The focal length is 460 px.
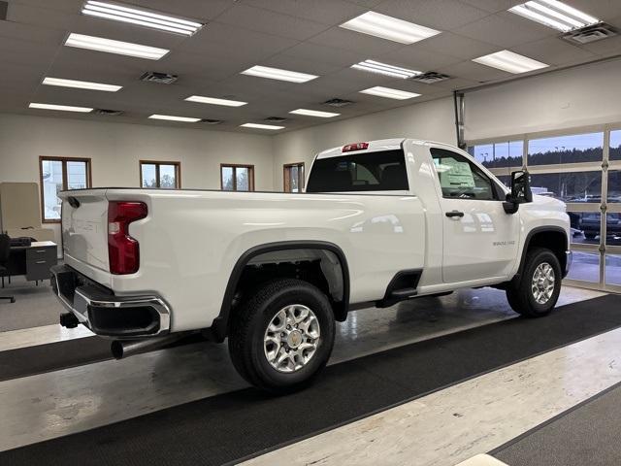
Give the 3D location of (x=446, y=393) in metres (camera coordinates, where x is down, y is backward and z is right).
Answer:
(1.04, -2.97, 0.88)

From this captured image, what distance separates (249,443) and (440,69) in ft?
21.1

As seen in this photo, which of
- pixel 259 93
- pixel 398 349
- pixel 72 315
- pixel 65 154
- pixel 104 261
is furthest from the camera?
pixel 65 154

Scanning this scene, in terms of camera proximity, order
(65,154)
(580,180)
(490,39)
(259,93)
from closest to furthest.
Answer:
(490,39) → (580,180) → (259,93) → (65,154)

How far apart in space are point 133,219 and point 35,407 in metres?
1.50

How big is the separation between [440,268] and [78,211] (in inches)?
105

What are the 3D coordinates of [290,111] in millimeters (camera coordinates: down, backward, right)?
(-2761, -10422, -451)

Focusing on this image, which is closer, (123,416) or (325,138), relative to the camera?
(123,416)

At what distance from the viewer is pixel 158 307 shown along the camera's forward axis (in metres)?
2.38

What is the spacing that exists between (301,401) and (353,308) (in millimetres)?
814

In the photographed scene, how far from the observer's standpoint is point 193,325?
8.29ft

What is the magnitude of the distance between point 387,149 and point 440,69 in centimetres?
395

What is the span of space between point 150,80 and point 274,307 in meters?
6.09

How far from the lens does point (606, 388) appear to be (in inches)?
119

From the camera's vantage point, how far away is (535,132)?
734cm

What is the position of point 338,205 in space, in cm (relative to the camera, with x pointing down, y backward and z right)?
(-19, -309, 19)

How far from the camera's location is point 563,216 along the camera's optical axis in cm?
493

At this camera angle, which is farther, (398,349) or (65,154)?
(65,154)

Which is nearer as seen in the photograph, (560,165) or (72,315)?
(72,315)

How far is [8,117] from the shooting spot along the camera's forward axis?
1048cm

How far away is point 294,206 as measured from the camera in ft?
9.44

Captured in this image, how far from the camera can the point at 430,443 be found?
7.81 feet

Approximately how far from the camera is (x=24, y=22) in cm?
509
